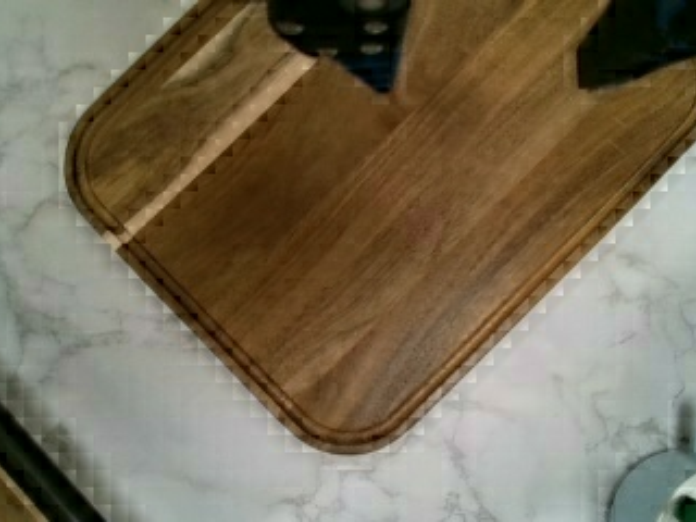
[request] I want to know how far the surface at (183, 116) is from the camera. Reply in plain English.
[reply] Close to 469 millimeters.
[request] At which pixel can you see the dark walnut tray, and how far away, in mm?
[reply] (396, 251), 452 millimeters
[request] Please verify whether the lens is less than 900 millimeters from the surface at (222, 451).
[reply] yes
